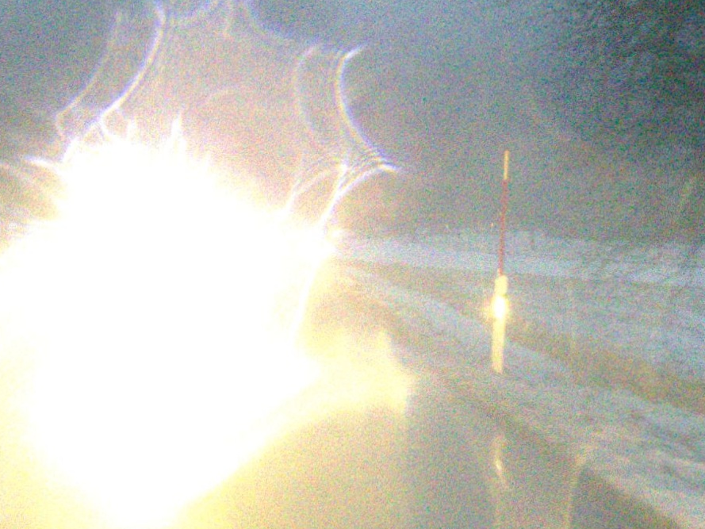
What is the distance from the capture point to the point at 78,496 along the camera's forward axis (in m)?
14.9

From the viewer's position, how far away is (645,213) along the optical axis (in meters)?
29.0

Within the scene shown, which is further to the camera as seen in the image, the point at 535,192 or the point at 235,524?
the point at 535,192

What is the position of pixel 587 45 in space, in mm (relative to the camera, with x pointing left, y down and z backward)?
(-2844, -2634, -32950)

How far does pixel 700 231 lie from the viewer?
29.2 meters

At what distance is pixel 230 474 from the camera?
16128mm

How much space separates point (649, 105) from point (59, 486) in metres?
15.4

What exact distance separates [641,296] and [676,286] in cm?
46

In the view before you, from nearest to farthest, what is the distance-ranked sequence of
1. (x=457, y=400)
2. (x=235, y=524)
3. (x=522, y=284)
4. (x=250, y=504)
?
1. (x=235, y=524)
2. (x=250, y=504)
3. (x=457, y=400)
4. (x=522, y=284)

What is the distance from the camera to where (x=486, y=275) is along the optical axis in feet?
89.9

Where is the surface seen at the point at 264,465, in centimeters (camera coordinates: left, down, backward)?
(57, 130, -1758)

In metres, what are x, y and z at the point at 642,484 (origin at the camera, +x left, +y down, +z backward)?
(-1.67, 1.26, -15.75)

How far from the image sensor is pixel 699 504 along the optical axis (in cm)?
1452

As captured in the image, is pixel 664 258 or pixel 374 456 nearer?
pixel 374 456

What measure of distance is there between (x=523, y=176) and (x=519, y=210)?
35 cm

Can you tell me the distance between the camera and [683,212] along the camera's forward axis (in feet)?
94.5

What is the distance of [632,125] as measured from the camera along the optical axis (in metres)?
34.6

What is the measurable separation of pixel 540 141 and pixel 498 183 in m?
0.59

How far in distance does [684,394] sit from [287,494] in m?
13.2

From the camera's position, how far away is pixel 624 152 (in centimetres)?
3228

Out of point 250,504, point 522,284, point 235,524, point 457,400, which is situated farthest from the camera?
point 522,284

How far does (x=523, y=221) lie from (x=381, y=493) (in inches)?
480

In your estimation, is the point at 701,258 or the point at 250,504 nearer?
the point at 250,504
